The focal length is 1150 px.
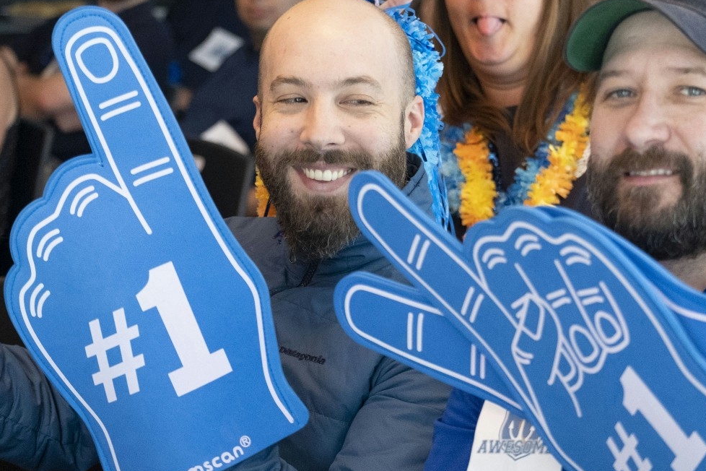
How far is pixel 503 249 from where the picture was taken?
1.04 meters

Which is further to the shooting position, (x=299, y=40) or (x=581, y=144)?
(x=581, y=144)

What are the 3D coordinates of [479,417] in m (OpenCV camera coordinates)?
(0.14, 0.20, 1.27)

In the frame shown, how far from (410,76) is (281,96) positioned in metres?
0.20

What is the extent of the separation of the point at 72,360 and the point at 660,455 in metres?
0.63

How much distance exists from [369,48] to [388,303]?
52 centimetres

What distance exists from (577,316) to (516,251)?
79 mm

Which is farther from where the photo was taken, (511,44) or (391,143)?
(511,44)

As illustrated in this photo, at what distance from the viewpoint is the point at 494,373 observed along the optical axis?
115 cm

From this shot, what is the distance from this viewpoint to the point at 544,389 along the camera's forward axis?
1.09m

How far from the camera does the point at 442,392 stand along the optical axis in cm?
145

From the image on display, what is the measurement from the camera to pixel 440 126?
6.59 feet

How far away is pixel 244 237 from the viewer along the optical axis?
1.76m

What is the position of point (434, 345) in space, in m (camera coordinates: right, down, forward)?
(0.08, 0.11, 1.16)

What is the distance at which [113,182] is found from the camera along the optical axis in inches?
49.2

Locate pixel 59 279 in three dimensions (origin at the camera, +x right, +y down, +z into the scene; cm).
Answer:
(-32, 5, 126)

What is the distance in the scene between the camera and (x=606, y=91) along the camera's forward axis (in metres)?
1.28

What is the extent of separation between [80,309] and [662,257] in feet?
2.04

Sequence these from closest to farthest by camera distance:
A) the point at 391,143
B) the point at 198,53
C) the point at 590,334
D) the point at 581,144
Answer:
the point at 590,334, the point at 391,143, the point at 581,144, the point at 198,53

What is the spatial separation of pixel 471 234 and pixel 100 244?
426 millimetres

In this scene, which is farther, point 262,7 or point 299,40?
point 262,7

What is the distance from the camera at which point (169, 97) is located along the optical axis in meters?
4.14

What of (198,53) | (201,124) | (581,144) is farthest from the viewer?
(198,53)
